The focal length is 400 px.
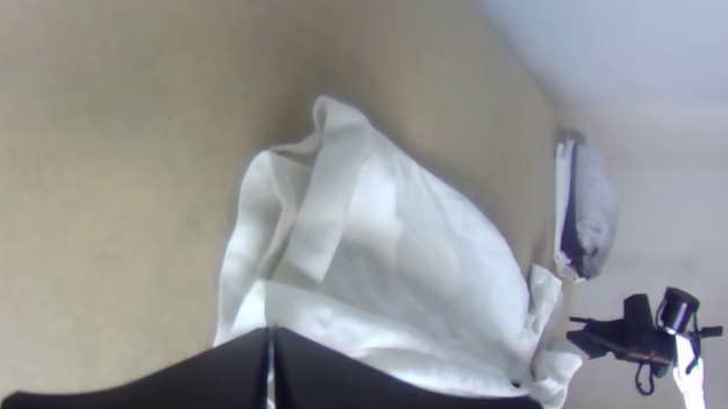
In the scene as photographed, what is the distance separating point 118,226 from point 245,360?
7.7 cm

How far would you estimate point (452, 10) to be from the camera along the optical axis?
0.330 metres

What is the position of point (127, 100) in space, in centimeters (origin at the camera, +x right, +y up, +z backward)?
(-7.9, 3.8, -11.5)

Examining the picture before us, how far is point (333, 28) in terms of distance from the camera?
0.654 ft

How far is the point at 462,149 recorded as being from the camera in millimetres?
317

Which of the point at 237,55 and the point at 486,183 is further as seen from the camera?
the point at 486,183

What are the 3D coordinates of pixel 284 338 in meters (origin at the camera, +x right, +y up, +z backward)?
(-0.016, -0.029, -0.081)

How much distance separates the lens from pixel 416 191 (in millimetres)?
240

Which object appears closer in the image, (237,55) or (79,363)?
(79,363)

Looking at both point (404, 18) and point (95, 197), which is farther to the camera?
point (404, 18)

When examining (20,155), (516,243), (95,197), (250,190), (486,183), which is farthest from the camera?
(516,243)

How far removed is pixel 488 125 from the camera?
0.371 meters

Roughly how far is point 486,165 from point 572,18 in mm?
544

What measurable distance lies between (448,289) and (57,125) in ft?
0.832

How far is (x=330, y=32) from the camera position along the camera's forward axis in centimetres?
19.8

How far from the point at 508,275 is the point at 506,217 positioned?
87mm

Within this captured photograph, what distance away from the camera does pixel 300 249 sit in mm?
132

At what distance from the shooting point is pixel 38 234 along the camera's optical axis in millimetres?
90

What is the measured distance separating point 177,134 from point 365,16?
0.482 ft

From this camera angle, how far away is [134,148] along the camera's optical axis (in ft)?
0.384

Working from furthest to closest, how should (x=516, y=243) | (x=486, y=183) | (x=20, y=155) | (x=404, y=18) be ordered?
(x=516, y=243), (x=486, y=183), (x=404, y=18), (x=20, y=155)

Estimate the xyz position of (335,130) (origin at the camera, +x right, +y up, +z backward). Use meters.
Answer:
(-0.010, 0.027, -0.144)

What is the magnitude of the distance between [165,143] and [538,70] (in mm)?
1006
